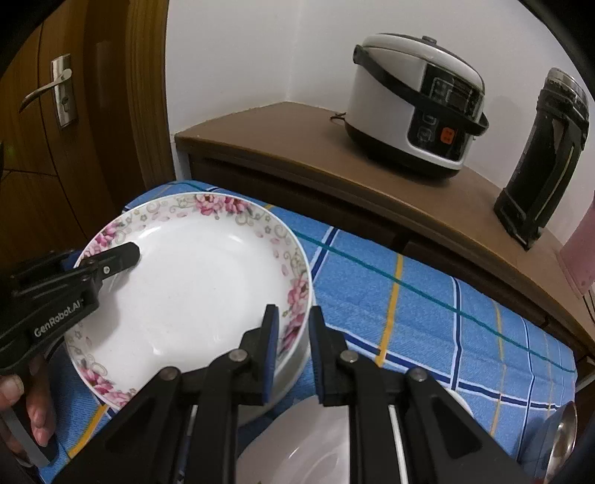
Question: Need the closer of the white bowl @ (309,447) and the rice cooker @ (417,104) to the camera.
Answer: the white bowl

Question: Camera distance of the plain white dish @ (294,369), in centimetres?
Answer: about 11 cm

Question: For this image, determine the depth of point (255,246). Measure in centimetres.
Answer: about 17 cm

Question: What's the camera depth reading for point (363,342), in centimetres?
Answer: about 16 cm

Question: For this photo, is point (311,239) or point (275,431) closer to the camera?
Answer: point (275,431)

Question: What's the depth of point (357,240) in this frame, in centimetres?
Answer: about 24 cm

